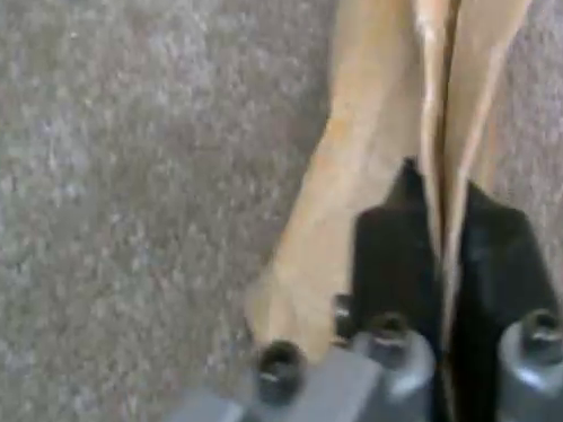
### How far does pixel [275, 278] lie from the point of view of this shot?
5.6 inches.

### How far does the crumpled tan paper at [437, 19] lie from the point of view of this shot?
5.2 inches.

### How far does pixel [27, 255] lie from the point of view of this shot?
5.6 inches.

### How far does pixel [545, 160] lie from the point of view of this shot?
6.8 inches.

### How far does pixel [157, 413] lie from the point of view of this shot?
5.3 inches.

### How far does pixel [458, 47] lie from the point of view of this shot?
5.1 inches.

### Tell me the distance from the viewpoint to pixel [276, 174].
6.2 inches.

